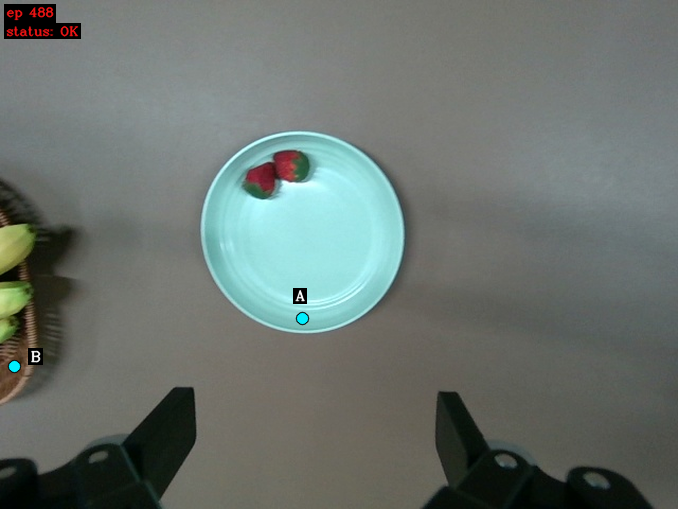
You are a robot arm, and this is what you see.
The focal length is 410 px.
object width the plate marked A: 20.0 cm
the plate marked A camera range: 42.9 cm
